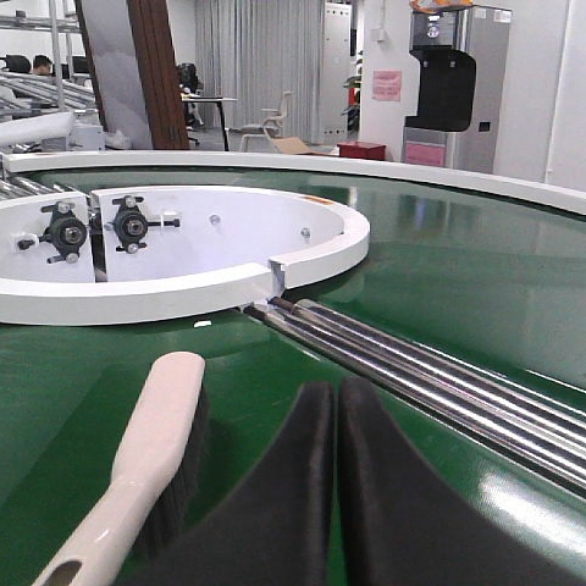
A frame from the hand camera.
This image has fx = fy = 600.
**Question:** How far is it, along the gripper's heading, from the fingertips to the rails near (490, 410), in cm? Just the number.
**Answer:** 31.1

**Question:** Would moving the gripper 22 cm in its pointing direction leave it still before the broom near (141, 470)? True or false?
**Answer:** False.

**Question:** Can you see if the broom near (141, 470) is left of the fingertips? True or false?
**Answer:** True.

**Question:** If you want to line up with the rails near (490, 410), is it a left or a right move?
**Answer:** right

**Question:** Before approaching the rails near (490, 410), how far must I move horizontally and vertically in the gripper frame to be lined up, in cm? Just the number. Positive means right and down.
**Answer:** 13.1, 20.6

